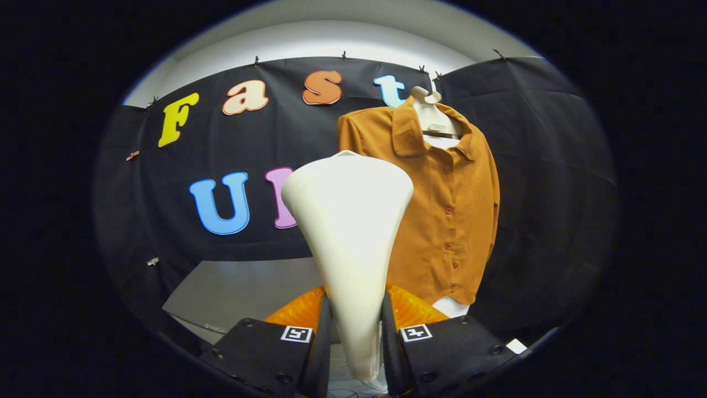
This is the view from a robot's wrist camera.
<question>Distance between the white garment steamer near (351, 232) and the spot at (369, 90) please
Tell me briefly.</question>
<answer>1007 mm or so.</answer>
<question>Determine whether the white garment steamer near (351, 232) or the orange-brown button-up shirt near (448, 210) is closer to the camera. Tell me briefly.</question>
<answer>Going with the white garment steamer.</answer>
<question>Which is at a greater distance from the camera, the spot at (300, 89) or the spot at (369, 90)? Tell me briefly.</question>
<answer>The spot at (369, 90) lies farther out.</answer>
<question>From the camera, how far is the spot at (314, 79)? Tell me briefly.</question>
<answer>Looks like 666 mm.</answer>
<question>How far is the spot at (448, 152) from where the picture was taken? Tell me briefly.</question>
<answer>Somewhere near 308 mm.</answer>
